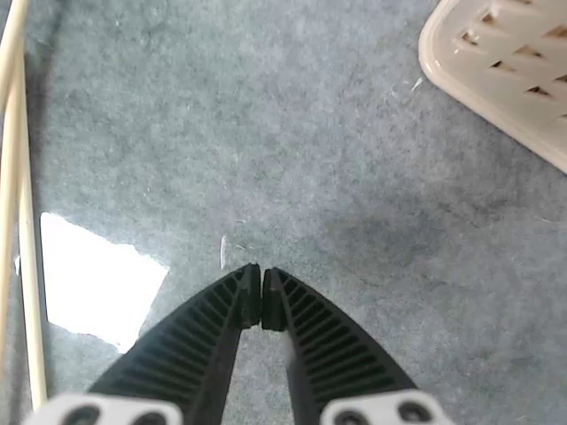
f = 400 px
<question>need distance the point at (x=252, y=82) to the point at (x=455, y=253)
Give it in cm. Leave out the unit.</question>
<answer>11.6</answer>
<question>Does the point at (x=297, y=232) fall at a range of less than 9.6 centimetres from the camera? True or false?</question>
<answer>False.</answer>
<question>Check: the point at (x=159, y=50) nearer than 40 centimetres to camera? True or false?</question>
<answer>True.</answer>
<question>How far is the point at (x=413, y=312) from where the picture was taken? Give it in cm. Leave out the unit.</question>
<answer>17.8</answer>
<question>From this vantage point, how far off is the point at (x=252, y=82)? Give it in cm. Leave out the unit.</question>
<answer>17.2</answer>
<question>What's the difference between how far the point at (x=122, y=160) is and how far the point at (x=139, y=350) is from the camera? Give it in cm. Leave out the unit.</question>
<answer>8.4</answer>
<question>How far away from the viewer does the point at (x=455, y=253) sit? Give it in cm. Leave out the unit.</question>
<answer>17.7</answer>
